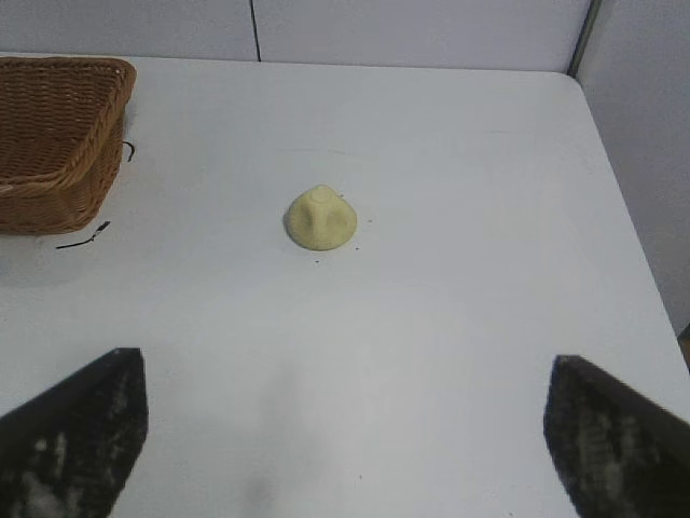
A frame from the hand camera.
### Hey, how wide's the pastry, in centimetres? Digits only.
5.8

### Guess how far the pastry is from the lens. [centimetres] Digits only.
45.8

